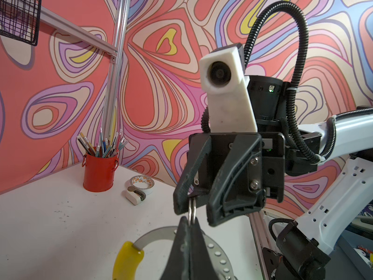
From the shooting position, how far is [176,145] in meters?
0.713

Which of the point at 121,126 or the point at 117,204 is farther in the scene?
the point at 121,126

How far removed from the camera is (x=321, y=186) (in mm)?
610

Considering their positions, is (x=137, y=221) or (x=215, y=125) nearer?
(x=215, y=125)

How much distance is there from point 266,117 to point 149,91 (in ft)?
1.923

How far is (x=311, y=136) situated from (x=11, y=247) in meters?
0.583

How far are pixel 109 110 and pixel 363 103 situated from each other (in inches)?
39.25

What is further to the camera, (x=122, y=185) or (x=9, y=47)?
(x=122, y=185)

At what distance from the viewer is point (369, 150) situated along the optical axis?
0.319 m

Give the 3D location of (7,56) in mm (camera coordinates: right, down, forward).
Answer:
(-446, -195, 392)

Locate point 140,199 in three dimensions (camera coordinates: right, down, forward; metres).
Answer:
(-0.150, 0.183, 0.516)

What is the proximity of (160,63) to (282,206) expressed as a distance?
76.9 centimetres

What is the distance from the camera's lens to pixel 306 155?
216 mm

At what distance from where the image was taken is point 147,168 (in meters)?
0.771

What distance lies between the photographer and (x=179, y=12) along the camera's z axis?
0.610 m

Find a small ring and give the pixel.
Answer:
[192, 209]

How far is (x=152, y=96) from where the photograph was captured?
697 millimetres

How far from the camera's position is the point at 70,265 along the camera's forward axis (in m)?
0.315
